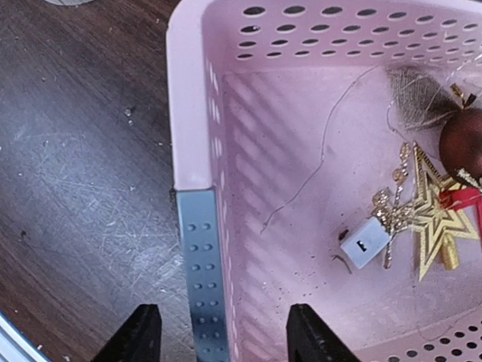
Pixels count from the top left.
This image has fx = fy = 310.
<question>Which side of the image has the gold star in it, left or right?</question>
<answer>right</answer>
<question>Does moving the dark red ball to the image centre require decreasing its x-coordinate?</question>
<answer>yes</answer>
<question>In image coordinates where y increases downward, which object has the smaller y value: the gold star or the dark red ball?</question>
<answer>the dark red ball</answer>
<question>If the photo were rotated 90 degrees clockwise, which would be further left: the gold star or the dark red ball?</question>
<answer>the gold star</answer>
